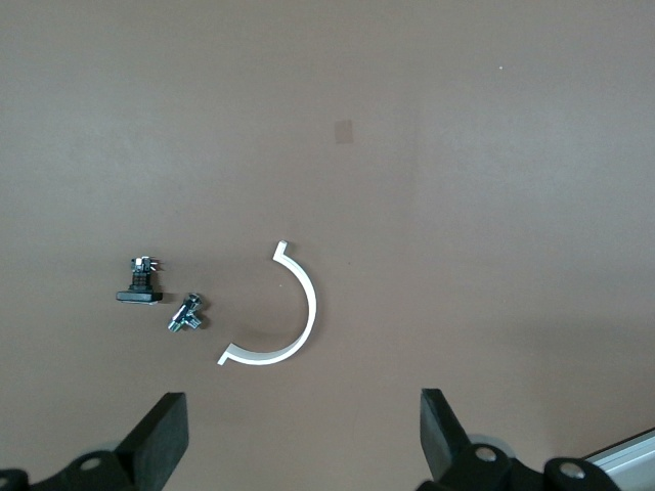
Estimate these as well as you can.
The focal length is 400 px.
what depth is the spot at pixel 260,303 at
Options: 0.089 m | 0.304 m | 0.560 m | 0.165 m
0.560 m
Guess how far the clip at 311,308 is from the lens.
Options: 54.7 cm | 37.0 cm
54.7 cm
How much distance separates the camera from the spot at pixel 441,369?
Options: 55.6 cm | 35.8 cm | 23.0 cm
55.6 cm
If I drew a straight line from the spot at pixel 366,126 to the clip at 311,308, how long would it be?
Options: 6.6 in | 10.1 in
10.1 in
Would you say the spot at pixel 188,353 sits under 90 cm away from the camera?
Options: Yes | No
Yes
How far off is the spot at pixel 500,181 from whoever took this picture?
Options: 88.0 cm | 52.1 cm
52.1 cm
